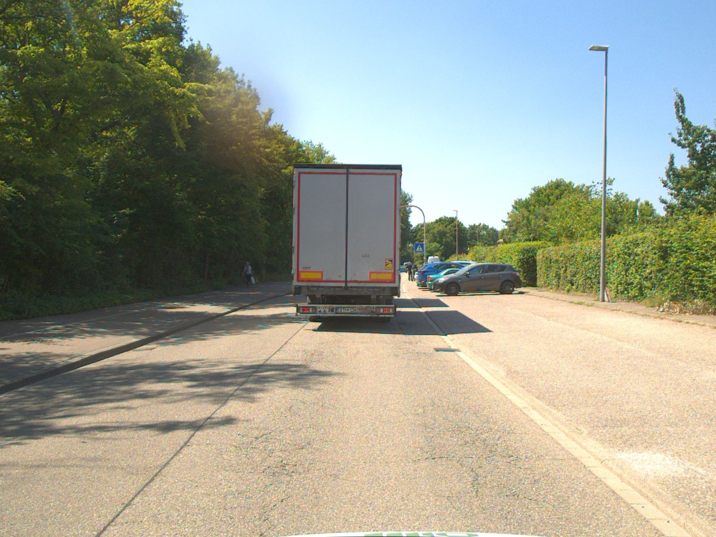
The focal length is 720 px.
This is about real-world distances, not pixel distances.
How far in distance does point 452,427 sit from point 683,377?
4.28 meters

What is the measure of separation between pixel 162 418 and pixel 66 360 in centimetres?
555

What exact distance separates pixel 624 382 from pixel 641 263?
15.1 m

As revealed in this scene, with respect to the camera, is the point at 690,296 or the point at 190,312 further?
the point at 190,312

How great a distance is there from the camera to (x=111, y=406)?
26.6ft

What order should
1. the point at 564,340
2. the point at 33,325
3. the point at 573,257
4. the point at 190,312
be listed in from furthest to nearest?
the point at 573,257 > the point at 190,312 > the point at 33,325 > the point at 564,340

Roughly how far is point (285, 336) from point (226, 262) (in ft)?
112

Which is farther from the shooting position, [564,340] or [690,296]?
[690,296]

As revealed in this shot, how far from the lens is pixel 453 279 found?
34.6 meters

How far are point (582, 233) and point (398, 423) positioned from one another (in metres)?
28.6

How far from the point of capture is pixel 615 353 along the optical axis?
12.0 metres

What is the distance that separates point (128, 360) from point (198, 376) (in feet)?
10.3

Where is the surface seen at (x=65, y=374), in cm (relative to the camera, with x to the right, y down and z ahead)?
(-446, 154, 1117)

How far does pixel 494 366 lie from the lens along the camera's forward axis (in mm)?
11399

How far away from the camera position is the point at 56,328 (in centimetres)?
1688

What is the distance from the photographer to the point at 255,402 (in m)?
7.96

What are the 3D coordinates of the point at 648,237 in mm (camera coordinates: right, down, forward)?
(9238, -937, 22713)

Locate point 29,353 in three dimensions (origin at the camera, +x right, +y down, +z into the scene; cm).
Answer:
(-557, 138, 1249)

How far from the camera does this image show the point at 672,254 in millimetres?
20445

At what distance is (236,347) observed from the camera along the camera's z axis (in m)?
14.1

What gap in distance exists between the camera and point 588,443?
6.27m

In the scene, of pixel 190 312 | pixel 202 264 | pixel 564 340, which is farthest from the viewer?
pixel 202 264

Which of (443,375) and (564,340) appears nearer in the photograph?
(443,375)
